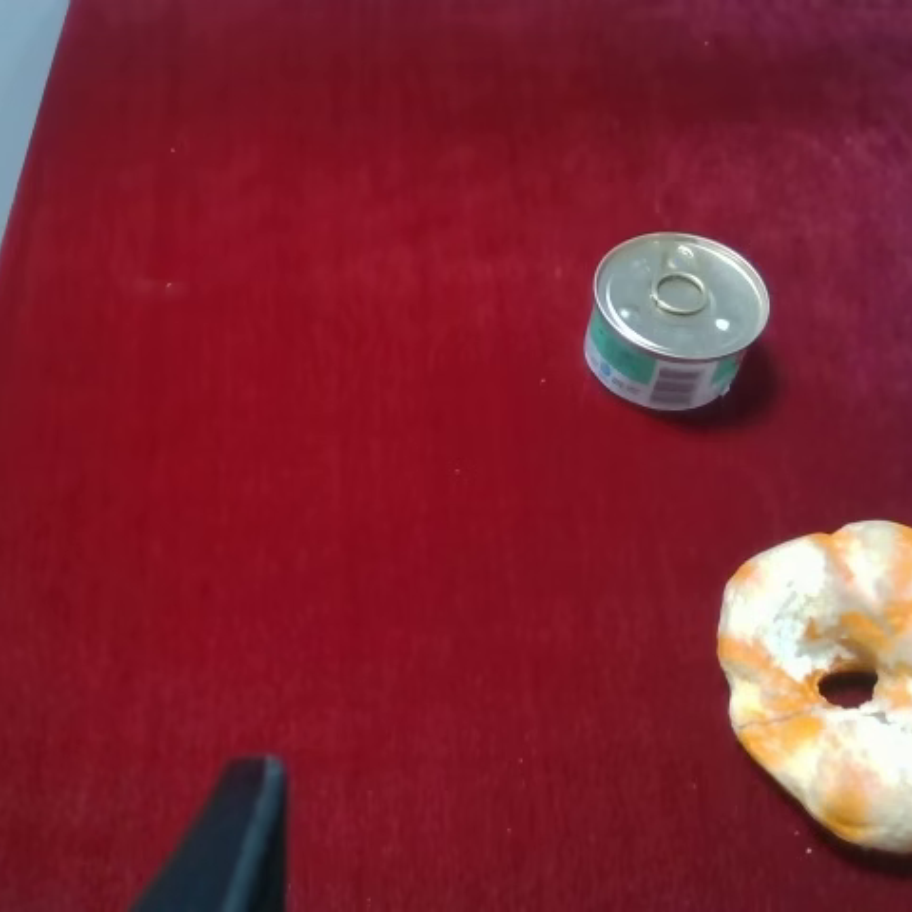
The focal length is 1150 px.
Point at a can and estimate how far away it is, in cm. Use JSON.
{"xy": [679, 320], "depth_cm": 43.4}
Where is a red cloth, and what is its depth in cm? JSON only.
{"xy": [289, 475], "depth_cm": 43.3}
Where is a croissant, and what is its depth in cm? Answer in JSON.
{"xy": [838, 675], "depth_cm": 38.0}
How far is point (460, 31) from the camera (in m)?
0.597
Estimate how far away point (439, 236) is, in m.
0.509
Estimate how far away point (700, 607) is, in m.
0.399
